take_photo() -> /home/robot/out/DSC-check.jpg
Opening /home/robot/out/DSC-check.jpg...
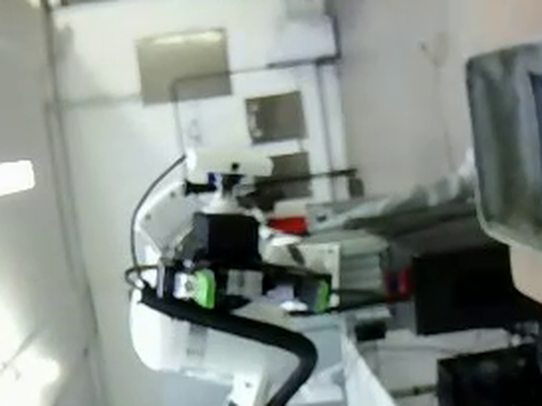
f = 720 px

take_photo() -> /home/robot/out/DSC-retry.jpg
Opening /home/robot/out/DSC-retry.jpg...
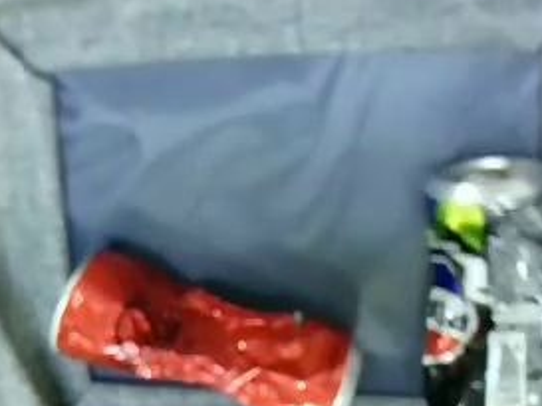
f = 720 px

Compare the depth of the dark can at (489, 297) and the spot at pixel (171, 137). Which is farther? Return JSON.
{"result": "spot at pixel (171, 137)"}
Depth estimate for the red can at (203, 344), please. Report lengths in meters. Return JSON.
{"result_m": 0.3}
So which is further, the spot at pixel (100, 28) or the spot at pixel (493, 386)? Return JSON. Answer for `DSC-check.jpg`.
{"result": "spot at pixel (100, 28)"}
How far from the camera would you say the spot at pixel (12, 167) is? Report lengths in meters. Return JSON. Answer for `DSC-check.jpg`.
{"result_m": 4.7}
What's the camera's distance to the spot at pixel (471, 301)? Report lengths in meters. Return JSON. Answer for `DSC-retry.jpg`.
{"result_m": 0.3}
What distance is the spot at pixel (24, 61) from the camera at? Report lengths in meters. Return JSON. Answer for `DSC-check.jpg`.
{"result_m": 5.5}
